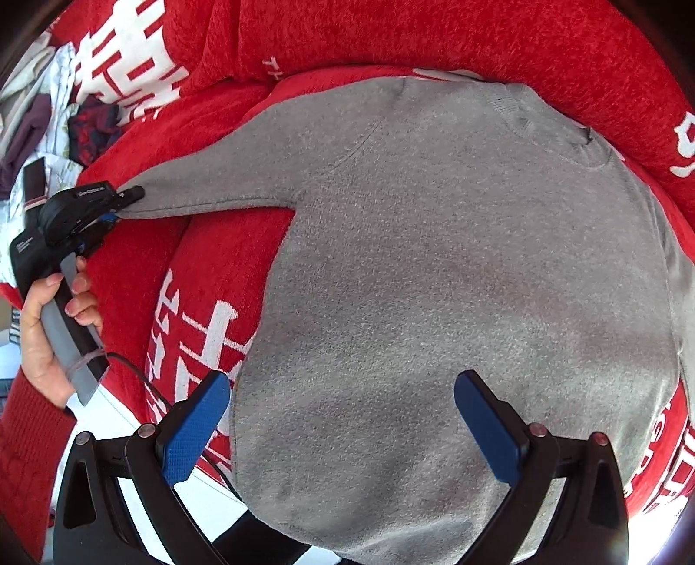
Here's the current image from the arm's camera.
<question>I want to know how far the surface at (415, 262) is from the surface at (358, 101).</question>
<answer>17cm.</answer>
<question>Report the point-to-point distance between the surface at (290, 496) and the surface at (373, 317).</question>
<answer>14cm.</answer>
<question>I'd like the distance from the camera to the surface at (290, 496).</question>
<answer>15cm.</answer>
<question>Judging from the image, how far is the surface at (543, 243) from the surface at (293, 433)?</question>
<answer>21cm.</answer>
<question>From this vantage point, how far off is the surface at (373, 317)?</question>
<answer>16cm.</answer>
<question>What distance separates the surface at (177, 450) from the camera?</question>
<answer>6cm.</answer>
